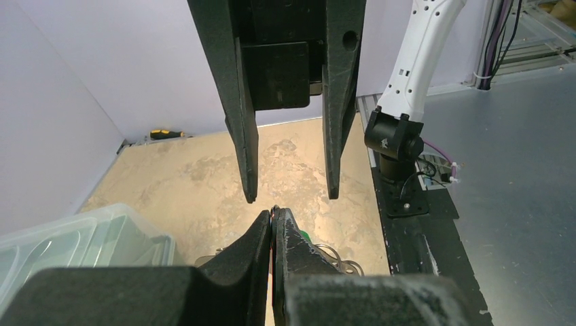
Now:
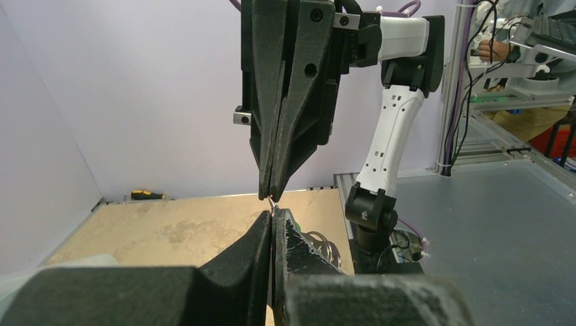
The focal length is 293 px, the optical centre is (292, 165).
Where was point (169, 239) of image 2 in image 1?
[191, 177]
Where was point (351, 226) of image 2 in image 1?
[373, 153]
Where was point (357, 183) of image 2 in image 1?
[378, 107]
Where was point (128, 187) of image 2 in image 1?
[147, 127]
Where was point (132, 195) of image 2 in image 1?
[152, 136]
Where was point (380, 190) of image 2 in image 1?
[403, 115]
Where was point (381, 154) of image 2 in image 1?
[407, 72]
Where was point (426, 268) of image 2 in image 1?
[455, 195]
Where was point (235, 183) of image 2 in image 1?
hidden
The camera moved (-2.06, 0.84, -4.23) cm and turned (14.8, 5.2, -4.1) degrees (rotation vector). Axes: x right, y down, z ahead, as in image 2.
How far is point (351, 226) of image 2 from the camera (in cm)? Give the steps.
Same point in image 1: (373, 153)
Lens distortion: small
Without the rotation = (373, 153) rotated by (-14.8, -5.2, 4.1) degrees = (344, 234)
Parallax in y = 234 - 226 = 8 px, too small to triangulate
Depth ≈ 64.5 cm
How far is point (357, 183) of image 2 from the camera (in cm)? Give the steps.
Same point in image 1: (378, 107)
Lens distortion: small
Without the rotation = (378, 107) rotated by (-14.8, -5.2, 4.1) degrees = (350, 189)
Parallax in x = 350 - 357 = -7 px, too small to triangulate
Depth ≈ 53.2 cm
